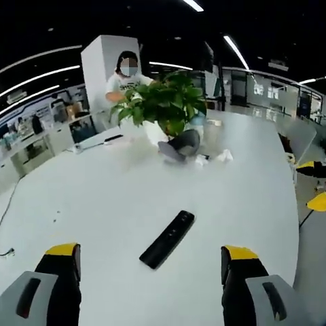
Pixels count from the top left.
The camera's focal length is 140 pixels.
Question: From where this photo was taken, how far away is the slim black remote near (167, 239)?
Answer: 10.1 inches

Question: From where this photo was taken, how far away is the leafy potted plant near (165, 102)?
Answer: 18.6 inches

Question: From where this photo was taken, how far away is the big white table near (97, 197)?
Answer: 15.5 inches

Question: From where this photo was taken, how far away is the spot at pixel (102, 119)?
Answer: 106.4 inches

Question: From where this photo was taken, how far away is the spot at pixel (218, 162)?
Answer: 19.8 inches

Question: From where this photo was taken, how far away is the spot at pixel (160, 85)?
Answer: 19.6 inches

